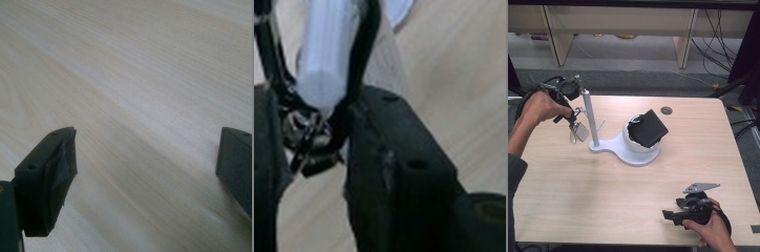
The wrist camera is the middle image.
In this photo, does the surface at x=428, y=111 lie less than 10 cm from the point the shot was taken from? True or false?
false
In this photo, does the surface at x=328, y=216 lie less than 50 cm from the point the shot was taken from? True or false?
true
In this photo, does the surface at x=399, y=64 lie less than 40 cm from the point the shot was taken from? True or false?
true
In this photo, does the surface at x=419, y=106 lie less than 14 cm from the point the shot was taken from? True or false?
false
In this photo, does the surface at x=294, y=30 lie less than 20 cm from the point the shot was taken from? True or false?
false
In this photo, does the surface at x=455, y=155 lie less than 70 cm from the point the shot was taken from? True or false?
true
